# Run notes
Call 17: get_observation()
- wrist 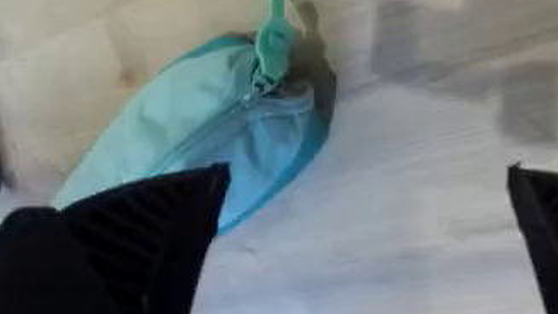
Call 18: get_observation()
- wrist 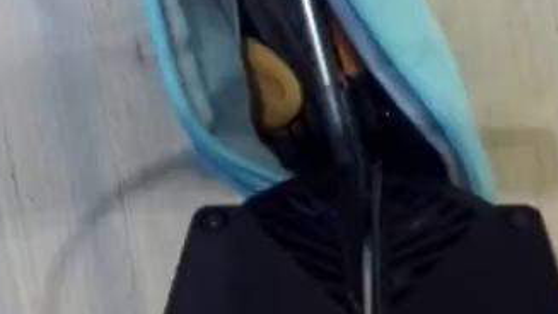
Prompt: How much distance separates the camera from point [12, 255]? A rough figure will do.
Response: It's 29 cm away.

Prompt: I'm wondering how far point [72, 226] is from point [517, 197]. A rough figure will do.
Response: It comes to 20 cm.

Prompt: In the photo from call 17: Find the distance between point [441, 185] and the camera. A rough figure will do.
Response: I'd say 32 cm.

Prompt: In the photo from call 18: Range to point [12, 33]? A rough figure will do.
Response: It's 28 cm away.

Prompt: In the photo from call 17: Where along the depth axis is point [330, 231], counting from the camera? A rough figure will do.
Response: Somewhere near 37 cm.

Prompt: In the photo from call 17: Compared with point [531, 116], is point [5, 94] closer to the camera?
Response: nope

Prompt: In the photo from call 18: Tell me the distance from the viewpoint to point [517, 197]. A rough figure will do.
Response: Maybe 28 cm.

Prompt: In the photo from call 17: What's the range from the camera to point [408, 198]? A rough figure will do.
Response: Looks like 34 cm.

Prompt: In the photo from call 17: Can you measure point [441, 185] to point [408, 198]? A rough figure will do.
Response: Close to 2 cm.

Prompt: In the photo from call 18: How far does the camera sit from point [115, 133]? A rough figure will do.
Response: Approximately 29 cm.

